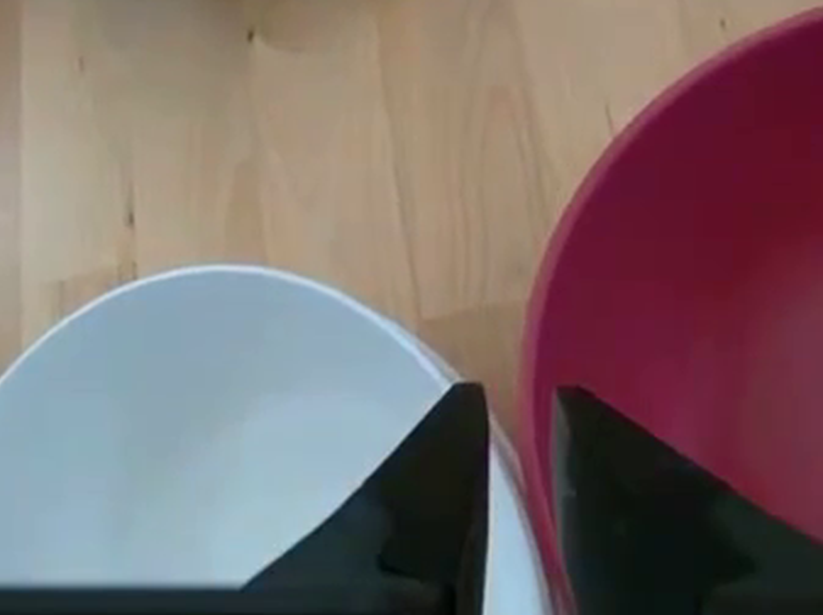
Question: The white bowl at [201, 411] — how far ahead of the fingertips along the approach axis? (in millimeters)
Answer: 91 mm

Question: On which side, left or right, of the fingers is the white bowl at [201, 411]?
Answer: left

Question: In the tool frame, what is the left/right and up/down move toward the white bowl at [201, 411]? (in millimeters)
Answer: left by 79 mm, down by 49 mm

